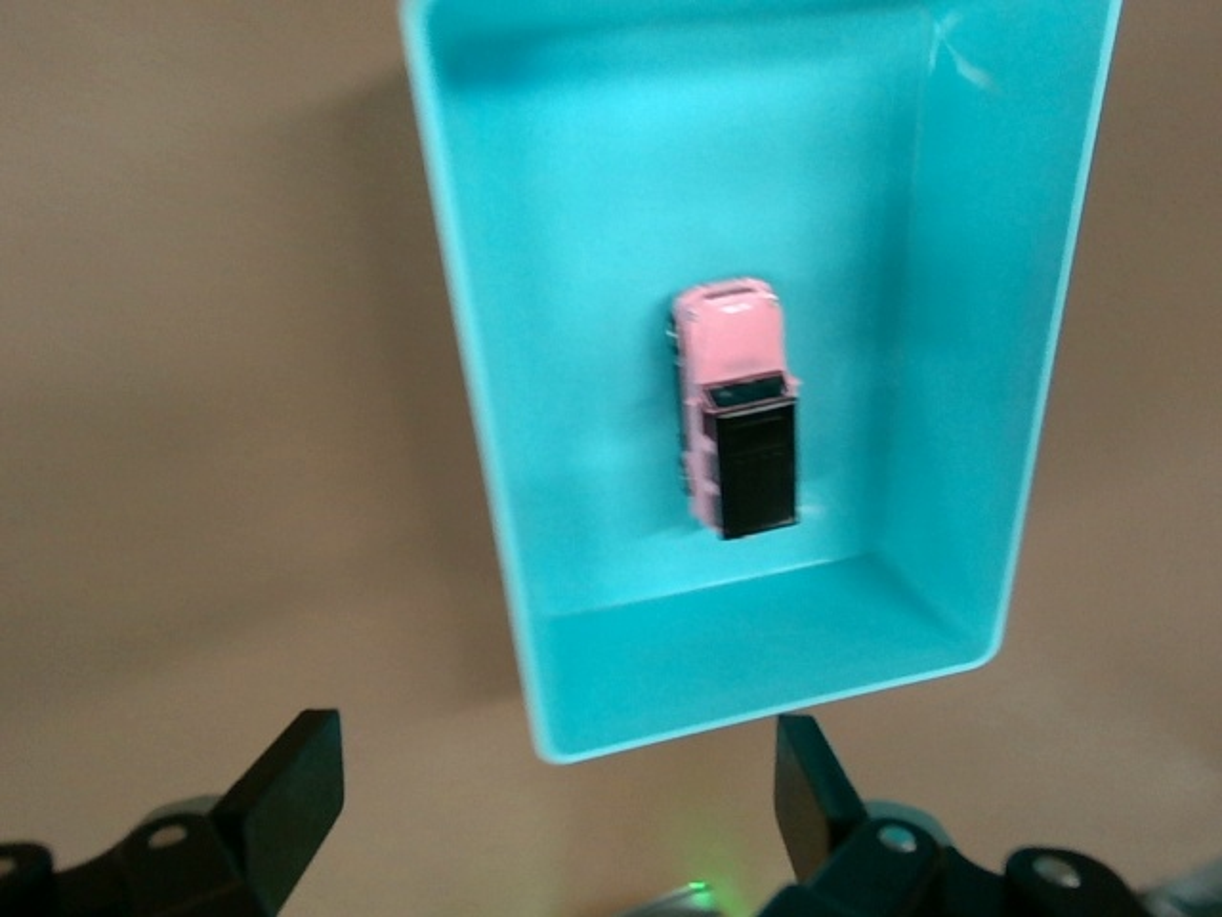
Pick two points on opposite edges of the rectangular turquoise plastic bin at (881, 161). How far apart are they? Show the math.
Actual span ≈ 23.8 cm
Opposite edges: (468, 381), (1047, 381)
Apparent span = 1047 − 468 = 579 px
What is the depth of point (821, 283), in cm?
37.9
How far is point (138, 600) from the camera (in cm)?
37.7
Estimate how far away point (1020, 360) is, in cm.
31.7
